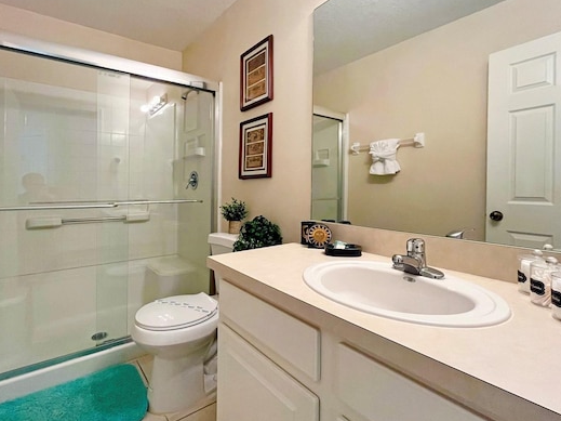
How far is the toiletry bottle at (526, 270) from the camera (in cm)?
68.1
